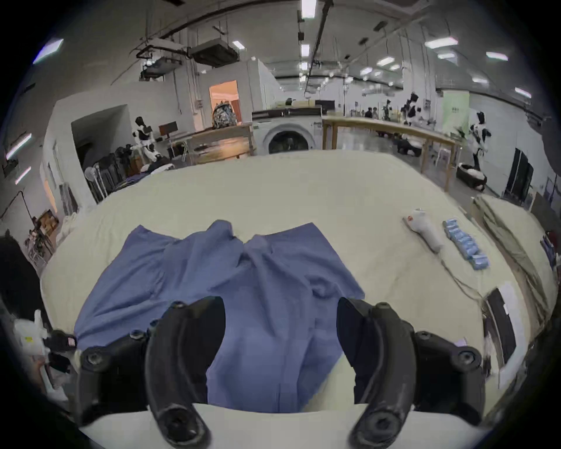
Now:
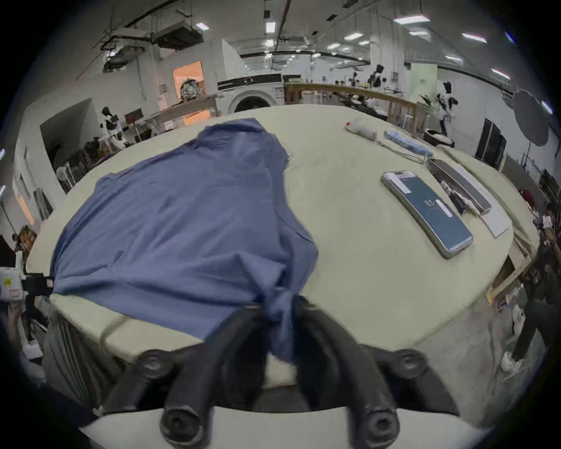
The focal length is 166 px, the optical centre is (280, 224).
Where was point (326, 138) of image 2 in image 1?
[387, 258]
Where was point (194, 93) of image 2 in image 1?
[227, 119]
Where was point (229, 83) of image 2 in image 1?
[264, 113]
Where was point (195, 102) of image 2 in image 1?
[228, 129]
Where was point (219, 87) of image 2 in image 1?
[254, 117]
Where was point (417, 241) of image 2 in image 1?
out of view
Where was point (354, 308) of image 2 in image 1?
out of view
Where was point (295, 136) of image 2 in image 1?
[348, 249]
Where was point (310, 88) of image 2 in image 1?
[350, 124]
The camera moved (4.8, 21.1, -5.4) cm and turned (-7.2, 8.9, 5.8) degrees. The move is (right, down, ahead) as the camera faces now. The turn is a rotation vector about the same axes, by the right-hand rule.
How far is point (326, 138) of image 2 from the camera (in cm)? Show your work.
Same point in image 1: (387, 258)
Lens distortion: too large to triangulate
Depth by eye ~ 34.9 cm
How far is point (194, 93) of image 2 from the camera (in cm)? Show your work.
Same point in image 1: (227, 119)
Lens distortion: too large to triangulate
Depth by eye ~ 118.8 cm
